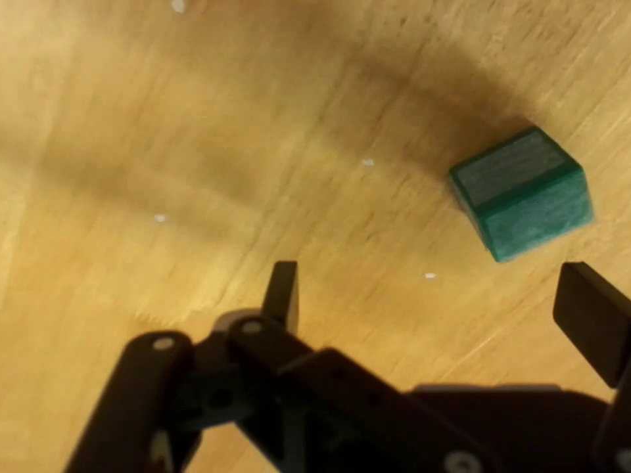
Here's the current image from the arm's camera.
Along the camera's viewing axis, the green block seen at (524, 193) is 16.8 cm out.
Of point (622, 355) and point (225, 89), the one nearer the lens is point (622, 355).
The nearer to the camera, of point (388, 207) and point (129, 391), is point (129, 391).
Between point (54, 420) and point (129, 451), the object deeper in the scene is point (54, 420).
